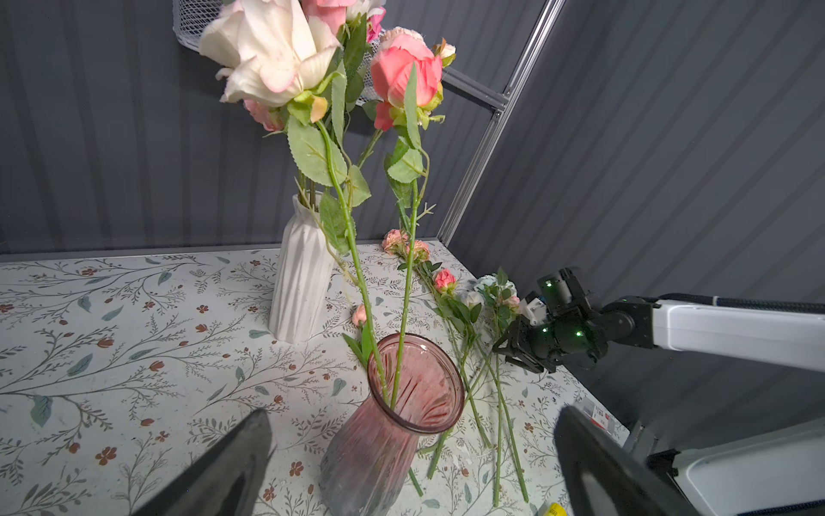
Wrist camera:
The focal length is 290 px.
### First claim: the white vase is nearer the camera than the cream rose at <273, 49>. Second claim: the cream rose at <273, 49> is nearer the camera than the white vase. Which is true, the second claim or the first claim?
the second claim

### Suppose the white vase stays put and the gripper edges left from the camera's view. Does the gap between them shrink?
yes

### If the camera's view of one object were obstructed by the other after lining them up, which would be getting obstructed, the cream rose at <273, 49> or the white vase?
the white vase

